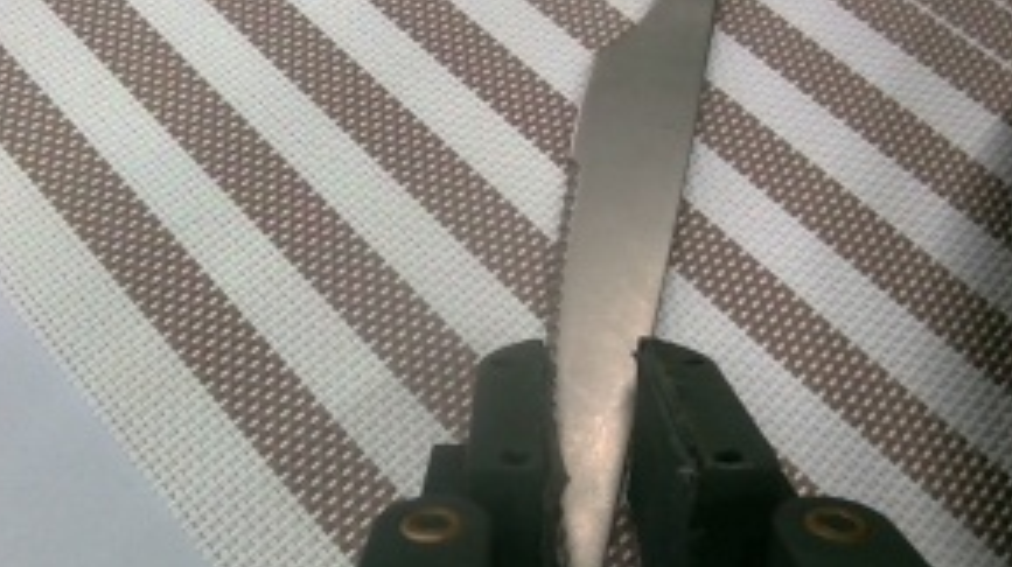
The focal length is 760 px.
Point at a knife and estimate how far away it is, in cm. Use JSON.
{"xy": [639, 106], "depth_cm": 13.2}
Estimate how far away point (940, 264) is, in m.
0.127
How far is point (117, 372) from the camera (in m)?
0.116
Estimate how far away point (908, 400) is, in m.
0.117
